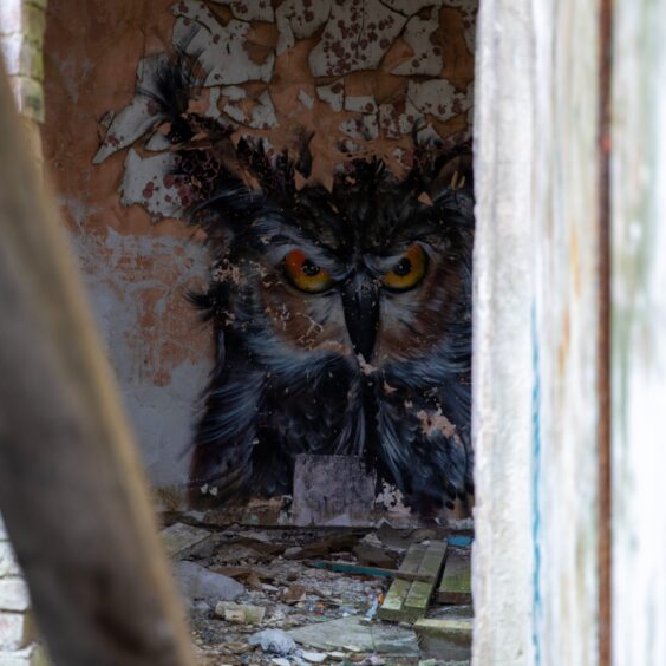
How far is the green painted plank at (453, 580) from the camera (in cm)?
542.6
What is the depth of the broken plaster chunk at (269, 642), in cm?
467.2
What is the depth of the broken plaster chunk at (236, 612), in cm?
505.5
